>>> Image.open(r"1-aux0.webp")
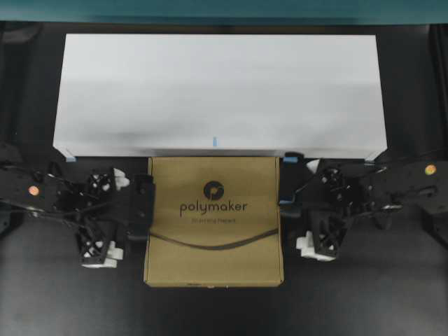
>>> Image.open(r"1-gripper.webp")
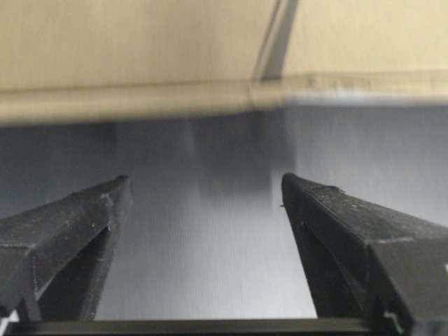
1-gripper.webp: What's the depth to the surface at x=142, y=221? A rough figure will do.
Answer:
roughly 17 centimeters
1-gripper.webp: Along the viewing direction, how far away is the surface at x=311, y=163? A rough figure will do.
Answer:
roughly 17 centimeters
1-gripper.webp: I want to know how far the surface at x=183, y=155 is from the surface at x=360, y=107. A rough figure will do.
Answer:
roughly 7 centimeters
